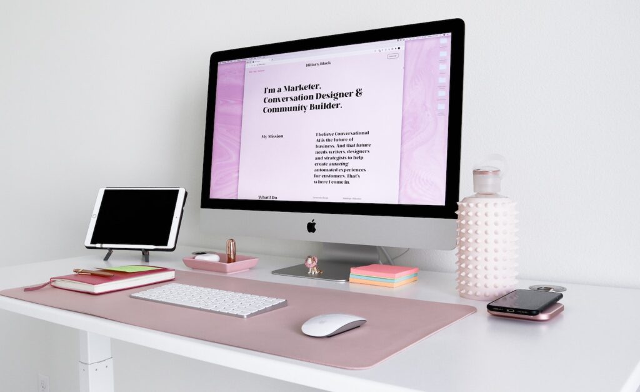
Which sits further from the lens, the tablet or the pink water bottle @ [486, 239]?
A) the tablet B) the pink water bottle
A
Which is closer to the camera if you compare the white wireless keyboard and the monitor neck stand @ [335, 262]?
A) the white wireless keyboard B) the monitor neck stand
A
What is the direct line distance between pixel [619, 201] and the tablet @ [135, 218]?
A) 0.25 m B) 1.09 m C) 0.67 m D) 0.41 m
B
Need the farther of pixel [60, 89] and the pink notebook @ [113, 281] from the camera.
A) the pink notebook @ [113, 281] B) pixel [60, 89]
B
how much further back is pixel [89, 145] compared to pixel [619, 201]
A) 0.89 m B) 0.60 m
A
